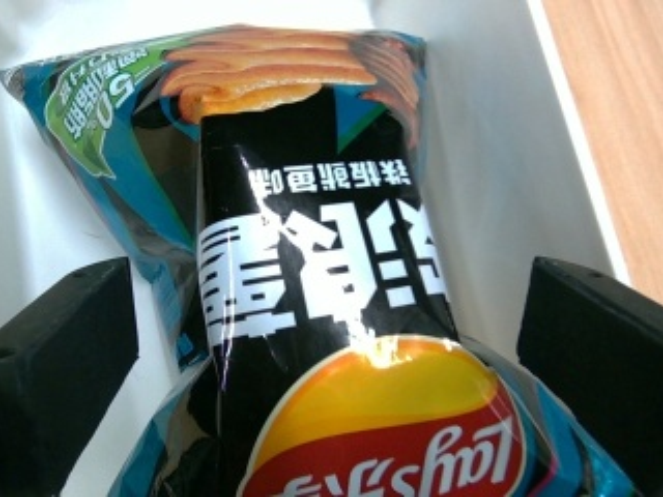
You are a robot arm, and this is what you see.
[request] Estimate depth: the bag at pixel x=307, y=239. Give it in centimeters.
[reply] 8.5 cm
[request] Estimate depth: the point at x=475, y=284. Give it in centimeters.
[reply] 20.3 cm
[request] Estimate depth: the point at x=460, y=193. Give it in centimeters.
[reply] 20.1 cm
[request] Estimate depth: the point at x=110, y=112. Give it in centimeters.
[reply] 11.3 cm
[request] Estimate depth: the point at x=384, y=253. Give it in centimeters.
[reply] 8.8 cm
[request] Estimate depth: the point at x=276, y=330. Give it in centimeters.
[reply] 7.9 cm
